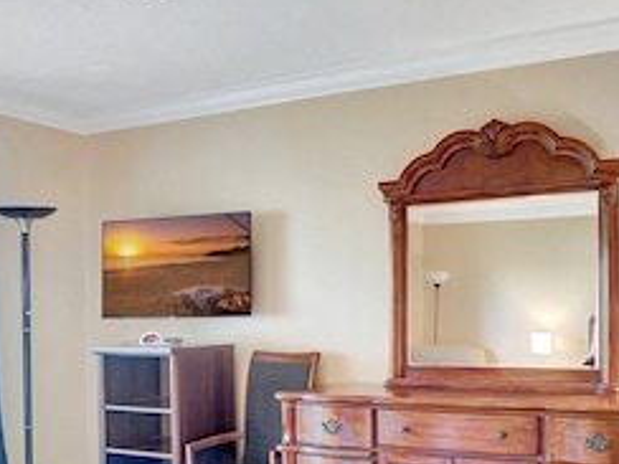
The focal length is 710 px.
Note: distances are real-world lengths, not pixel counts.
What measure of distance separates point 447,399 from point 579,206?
41.7 inches

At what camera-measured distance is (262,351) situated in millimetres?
4156

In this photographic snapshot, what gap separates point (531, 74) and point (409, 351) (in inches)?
58.0

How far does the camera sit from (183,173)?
4655 mm

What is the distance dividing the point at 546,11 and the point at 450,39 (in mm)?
512

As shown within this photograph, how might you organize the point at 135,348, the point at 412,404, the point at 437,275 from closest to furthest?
1. the point at 412,404
2. the point at 437,275
3. the point at 135,348

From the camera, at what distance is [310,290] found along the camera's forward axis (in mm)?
4024

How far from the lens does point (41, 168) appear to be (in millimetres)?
4919

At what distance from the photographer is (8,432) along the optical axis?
4.58m

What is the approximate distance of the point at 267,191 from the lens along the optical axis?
4259 mm

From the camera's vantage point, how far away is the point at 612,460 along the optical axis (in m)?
2.44

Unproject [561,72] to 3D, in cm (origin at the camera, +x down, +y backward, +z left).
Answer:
(-75, -322, -117)

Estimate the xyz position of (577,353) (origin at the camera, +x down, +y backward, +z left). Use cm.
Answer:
(54, -299, -119)

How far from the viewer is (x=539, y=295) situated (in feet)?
10.3

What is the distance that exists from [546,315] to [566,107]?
38.5 inches

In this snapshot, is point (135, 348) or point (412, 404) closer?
point (412, 404)

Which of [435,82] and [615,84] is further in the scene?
[435,82]

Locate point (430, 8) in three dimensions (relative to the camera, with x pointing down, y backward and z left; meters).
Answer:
(-0.92, -3.05, -0.52)

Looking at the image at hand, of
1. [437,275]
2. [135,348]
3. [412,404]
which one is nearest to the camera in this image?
[412,404]

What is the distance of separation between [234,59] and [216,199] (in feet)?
3.00

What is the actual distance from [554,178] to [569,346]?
0.78 metres

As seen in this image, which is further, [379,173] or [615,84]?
[379,173]

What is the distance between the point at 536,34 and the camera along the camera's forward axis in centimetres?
320
